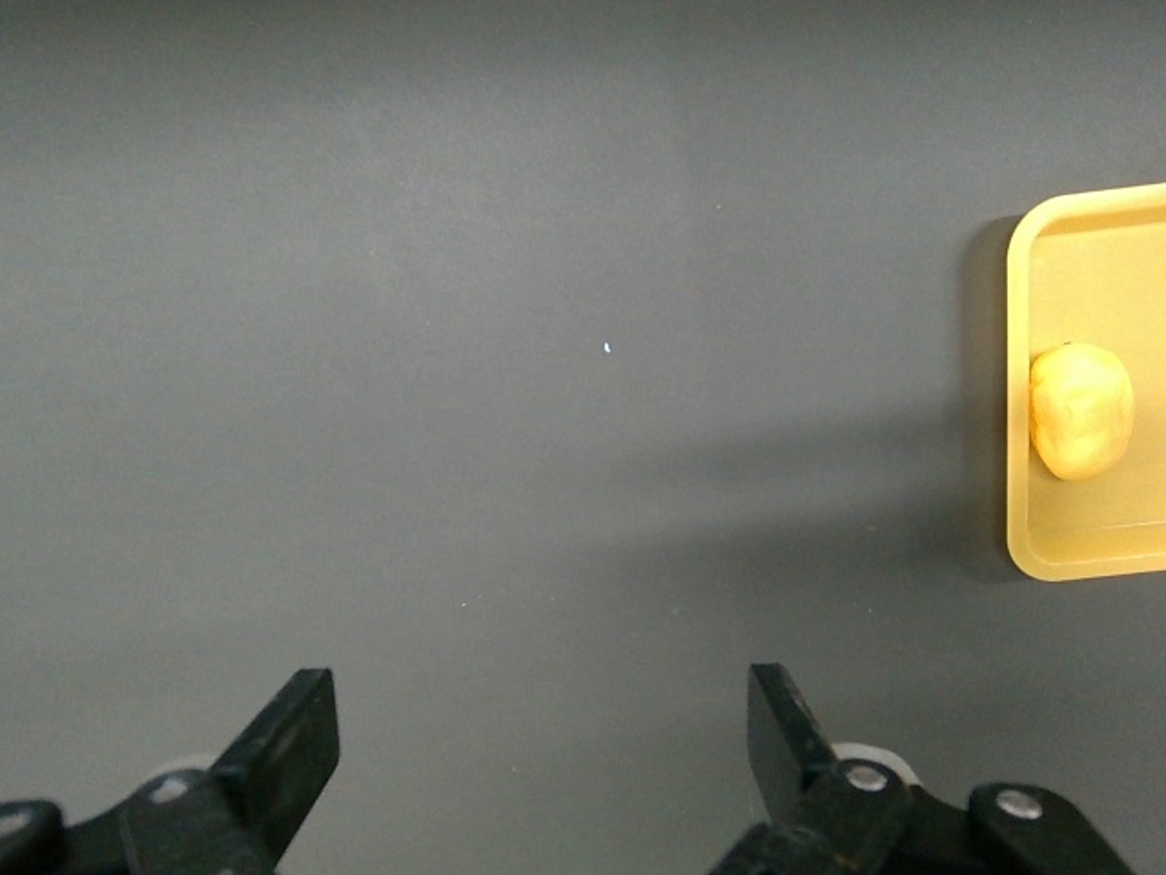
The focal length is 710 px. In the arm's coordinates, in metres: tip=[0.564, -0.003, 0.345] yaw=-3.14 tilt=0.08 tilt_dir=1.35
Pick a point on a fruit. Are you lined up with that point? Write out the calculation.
Fruit: at (1079, 383)
Where the gripper would land: (583, 451)
Error right in the image ≈ 0.324 m
Error up in the image ≈ 0.048 m
Image right, in the arm's axes = (cos(yaw), sin(yaw)) = (cos(-3.14), sin(-3.14)) = (-1.000, -0.002)
Image up, in the arm's axes = (-sin(yaw), cos(yaw)) = (0.002, -1.000)
Move = error right · image right + error up · image up = 0.324 · (-1.000, -0.002) + 0.048 · (0.002, -1.000) = (-0.324, -0.049) m
New position = tip + move = (0.564, -0.003) + (-0.324, -0.049) = (0.240, -0.052) m
Distance to move = √((-0.324)² + (-0.049)²) = 0.328 m
Lined up (within 0.02 m)? 0.328 ≥ 0.02, so no
